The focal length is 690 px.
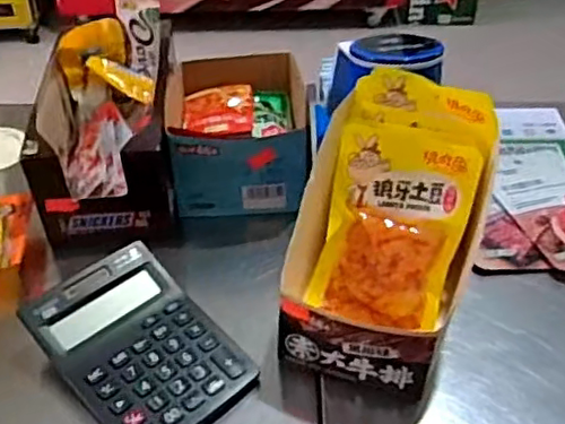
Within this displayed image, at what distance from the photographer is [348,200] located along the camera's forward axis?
46.4 centimetres

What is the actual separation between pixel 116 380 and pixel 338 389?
14.7cm

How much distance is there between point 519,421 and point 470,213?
0.136 meters

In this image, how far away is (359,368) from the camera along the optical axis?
0.431m

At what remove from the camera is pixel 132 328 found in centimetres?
45.8

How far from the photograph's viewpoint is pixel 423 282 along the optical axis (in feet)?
1.509

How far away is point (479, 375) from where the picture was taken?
0.450 m

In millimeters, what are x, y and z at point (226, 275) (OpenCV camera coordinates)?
(-46, 54, 563)

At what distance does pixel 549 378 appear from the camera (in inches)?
17.86

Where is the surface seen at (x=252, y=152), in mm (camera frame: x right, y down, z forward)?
(-23, -44, 532)

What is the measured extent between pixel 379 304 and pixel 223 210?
0.532 feet

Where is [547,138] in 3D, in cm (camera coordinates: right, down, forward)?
(25.2, -6.7, 66.8)

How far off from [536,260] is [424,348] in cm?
17.8

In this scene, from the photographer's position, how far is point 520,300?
19.64 inches

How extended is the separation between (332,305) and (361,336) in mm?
72

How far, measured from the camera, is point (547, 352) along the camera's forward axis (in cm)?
46.8

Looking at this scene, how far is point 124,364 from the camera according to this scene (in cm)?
43.7

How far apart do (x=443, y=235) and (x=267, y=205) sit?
167mm
